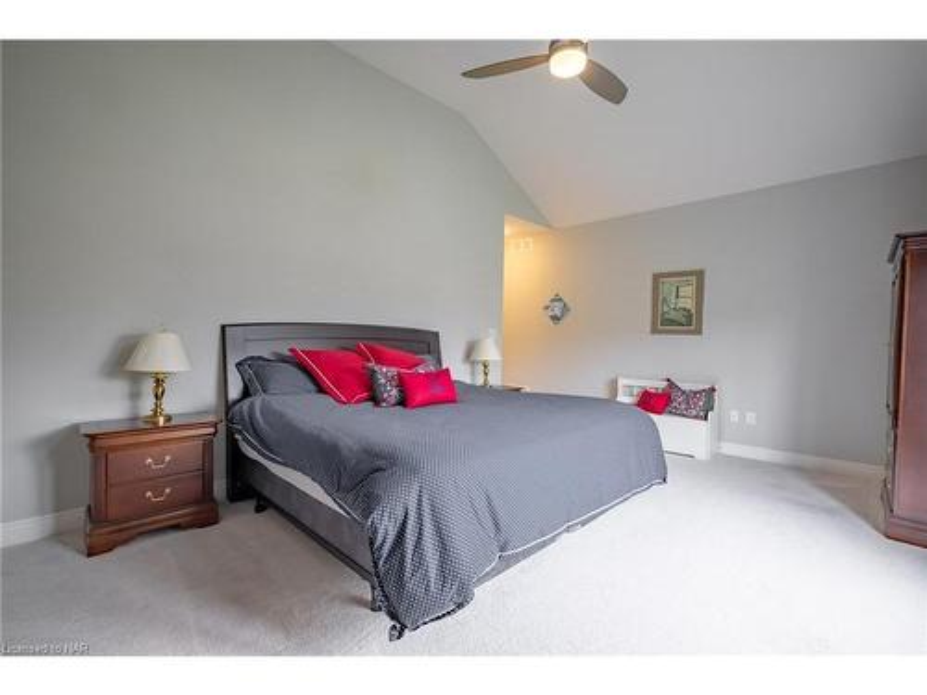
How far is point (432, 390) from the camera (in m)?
2.854
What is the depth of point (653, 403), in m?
4.412
